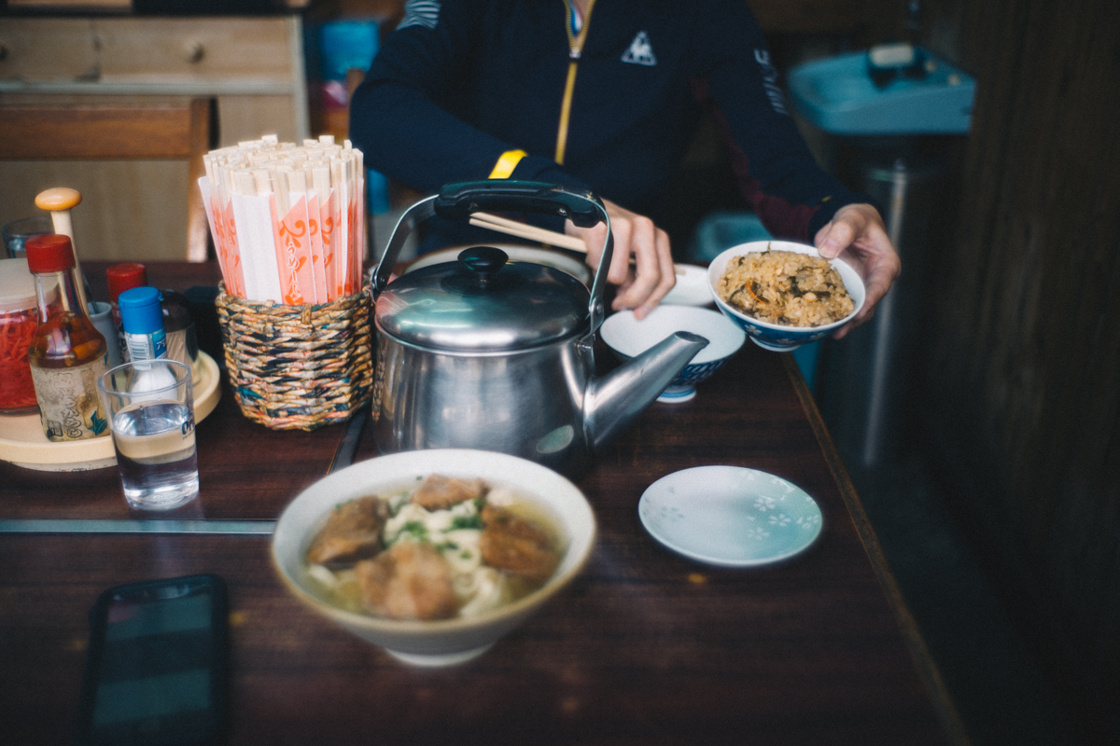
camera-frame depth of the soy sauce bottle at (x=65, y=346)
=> Maybe 80.2 centimetres.
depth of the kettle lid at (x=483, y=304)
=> Maybe 74.3 centimetres.
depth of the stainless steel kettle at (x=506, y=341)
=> Maybe 72.5 centimetres.
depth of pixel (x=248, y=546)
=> Maybe 74.7 centimetres.
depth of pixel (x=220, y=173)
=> Maybe 80.0 centimetres.
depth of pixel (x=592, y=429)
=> Maybe 80.5 centimetres.
